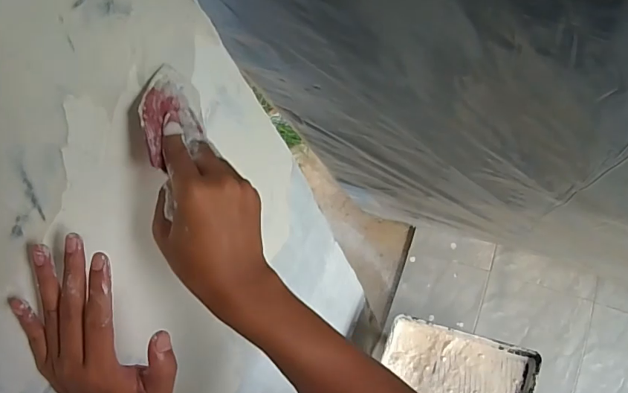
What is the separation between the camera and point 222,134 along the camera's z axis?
452 millimetres

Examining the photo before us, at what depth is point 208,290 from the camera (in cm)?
31.8

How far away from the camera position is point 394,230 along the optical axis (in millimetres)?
1683

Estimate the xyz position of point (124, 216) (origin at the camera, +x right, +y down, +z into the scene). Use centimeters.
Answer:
(-15.3, 1.4, 34.9)

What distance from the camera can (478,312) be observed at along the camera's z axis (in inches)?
55.39

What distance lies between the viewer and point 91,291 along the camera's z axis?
26.0 cm

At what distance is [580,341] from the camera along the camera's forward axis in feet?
4.14

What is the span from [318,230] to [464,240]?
3.260 ft

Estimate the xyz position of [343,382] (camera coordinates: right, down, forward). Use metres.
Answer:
(0.026, 0.140, 0.330)

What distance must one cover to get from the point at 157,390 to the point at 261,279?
0.368ft

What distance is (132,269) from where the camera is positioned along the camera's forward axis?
1.196 ft

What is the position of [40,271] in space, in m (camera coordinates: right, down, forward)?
(-0.178, 0.046, 0.258)

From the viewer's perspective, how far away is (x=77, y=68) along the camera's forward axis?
0.28 meters

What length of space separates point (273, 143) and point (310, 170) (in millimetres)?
1327

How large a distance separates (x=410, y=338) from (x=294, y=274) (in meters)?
0.46

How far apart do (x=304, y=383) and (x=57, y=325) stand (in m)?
0.19

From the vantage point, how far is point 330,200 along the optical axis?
5.923ft
